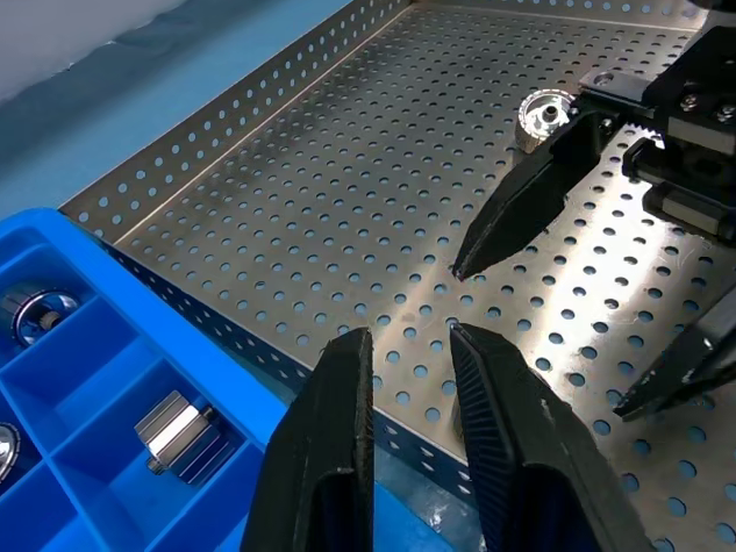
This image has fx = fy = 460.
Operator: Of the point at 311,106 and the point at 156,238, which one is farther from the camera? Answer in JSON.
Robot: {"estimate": "point at 311,106"}
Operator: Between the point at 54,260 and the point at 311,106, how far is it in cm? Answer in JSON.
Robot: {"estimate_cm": 23.2}
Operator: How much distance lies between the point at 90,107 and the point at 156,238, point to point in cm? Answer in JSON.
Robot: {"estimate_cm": 20.6}
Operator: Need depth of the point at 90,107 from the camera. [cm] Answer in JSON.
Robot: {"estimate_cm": 42.4}
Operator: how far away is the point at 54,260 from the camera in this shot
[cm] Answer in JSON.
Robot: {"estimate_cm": 23.7}
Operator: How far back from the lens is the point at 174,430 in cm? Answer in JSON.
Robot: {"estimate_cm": 16.5}
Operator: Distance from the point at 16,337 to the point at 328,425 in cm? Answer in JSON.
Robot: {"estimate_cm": 21.6}
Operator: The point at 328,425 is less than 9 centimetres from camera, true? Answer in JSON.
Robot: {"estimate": true}
